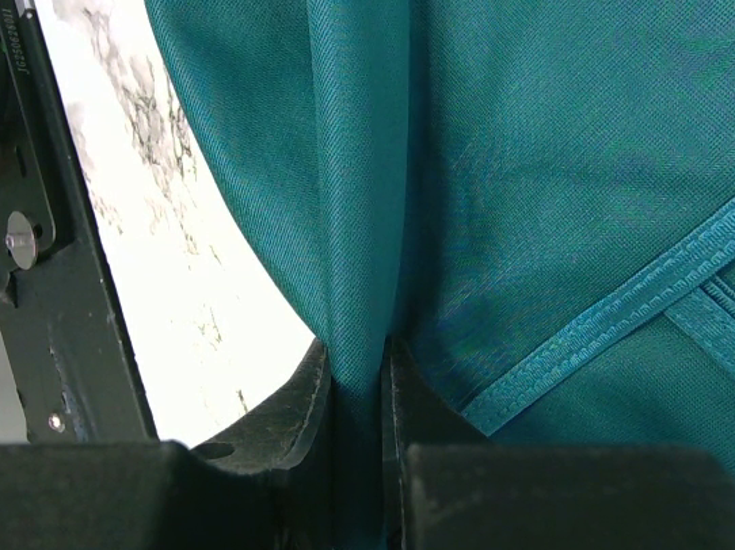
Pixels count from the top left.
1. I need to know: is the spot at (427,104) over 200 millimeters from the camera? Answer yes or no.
No
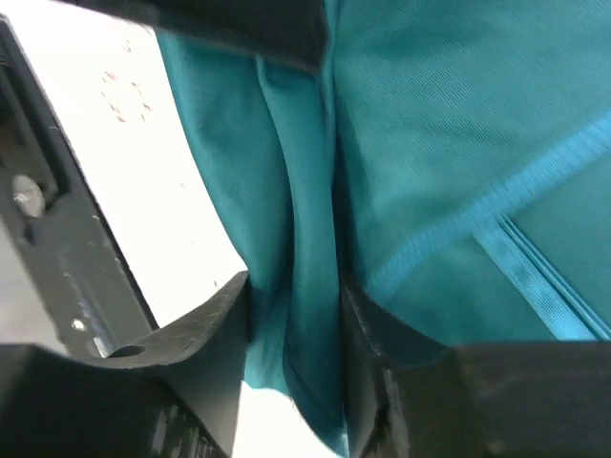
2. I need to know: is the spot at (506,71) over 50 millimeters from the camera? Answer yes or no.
Yes
